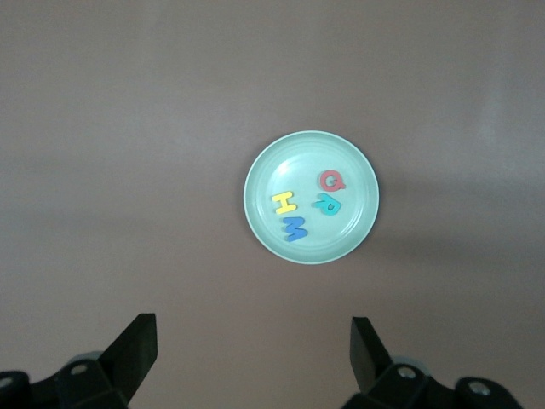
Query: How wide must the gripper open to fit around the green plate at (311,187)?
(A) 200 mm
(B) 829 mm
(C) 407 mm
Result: (A) 200 mm
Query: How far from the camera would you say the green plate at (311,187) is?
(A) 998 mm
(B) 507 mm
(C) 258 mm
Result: (B) 507 mm
